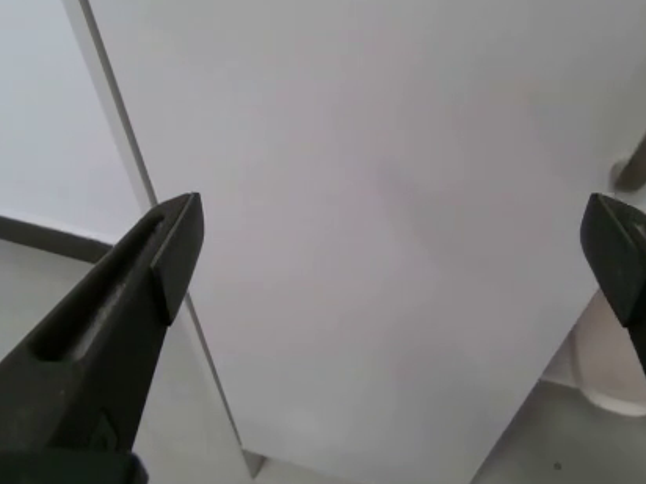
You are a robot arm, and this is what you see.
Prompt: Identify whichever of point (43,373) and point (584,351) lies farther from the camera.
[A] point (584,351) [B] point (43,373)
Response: A

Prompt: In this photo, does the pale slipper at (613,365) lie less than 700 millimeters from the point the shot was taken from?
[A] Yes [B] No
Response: A

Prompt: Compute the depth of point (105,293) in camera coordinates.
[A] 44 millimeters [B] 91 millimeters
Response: B

